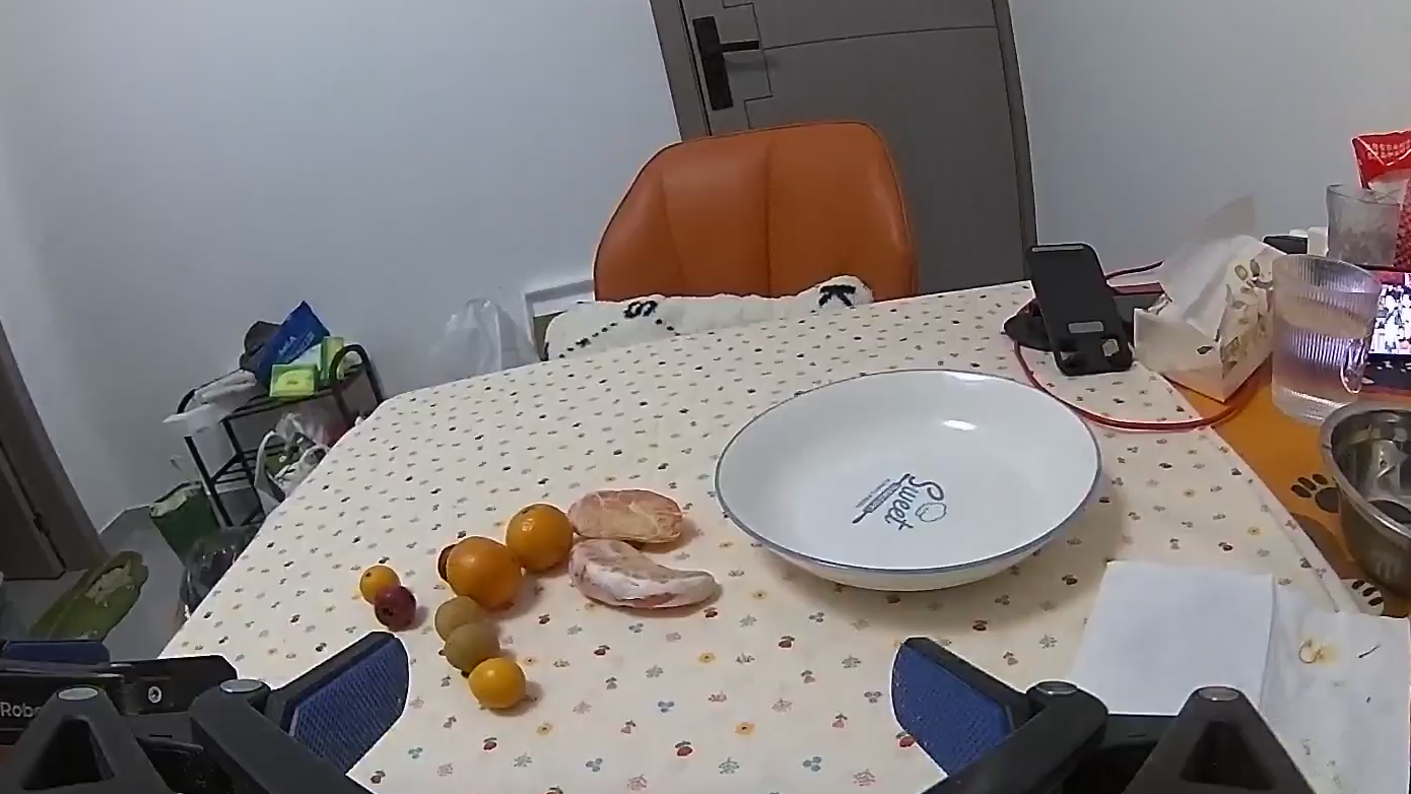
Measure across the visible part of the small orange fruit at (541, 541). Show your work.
Physical size ≈ 3.7 cm
Endpoints: (525, 508), (554, 567)
Size in the image = sqrt((554 - 525)^2 + (567 - 508)^2) = 66 px
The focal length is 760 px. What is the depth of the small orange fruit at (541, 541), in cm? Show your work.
Depth = focal length * physical size / size in the image = 760 * 3.7 / 66 = 42.6 cm
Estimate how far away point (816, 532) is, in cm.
39.9
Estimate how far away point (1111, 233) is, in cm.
134.3
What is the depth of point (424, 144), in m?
1.807
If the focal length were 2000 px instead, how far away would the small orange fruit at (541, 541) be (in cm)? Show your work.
Depth = focal length * physical size / size in the image = 2000 * 3.7 / 66 = 112.1 cm
